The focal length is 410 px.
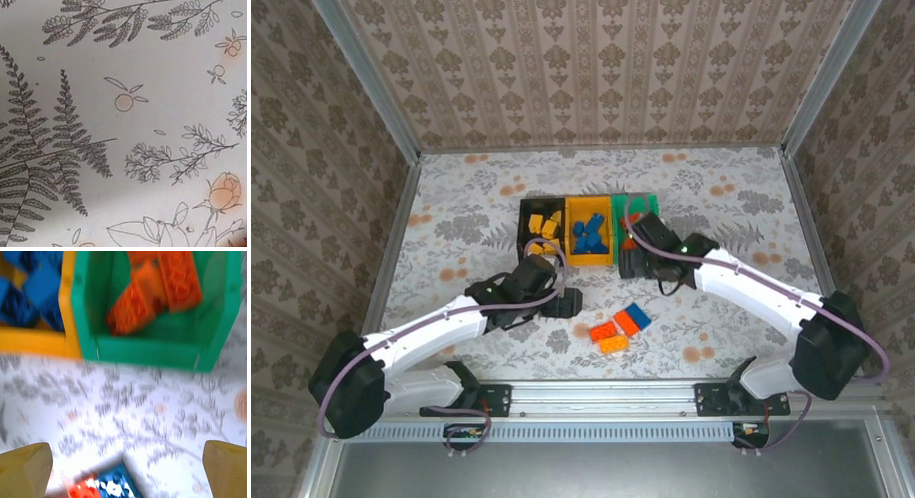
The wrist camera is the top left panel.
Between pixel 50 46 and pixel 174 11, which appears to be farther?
pixel 174 11

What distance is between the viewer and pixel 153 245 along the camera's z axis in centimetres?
18.2

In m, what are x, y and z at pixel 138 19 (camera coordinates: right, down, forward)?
(0.006, -0.047, 0.187)

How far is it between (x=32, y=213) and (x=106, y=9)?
0.093 m

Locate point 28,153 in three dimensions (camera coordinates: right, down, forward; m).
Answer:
(-0.038, 0.012, 0.163)

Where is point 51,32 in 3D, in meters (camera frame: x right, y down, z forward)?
(-0.031, -0.038, 0.170)

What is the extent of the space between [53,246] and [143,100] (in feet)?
0.243

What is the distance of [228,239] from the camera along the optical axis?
19.8cm

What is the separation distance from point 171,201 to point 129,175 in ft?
0.078

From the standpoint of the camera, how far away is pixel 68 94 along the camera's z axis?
171mm

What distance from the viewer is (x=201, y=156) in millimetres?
195

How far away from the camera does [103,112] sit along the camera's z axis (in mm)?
177

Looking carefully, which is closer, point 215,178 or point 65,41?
point 65,41

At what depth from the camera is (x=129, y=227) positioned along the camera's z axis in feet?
0.584

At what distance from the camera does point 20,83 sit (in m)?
0.163

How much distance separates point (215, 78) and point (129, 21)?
0.165 feet

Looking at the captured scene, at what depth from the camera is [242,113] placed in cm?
20.6

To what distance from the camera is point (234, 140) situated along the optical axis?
20.3 cm

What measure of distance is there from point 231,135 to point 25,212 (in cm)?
10.4

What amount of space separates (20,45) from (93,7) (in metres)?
0.037
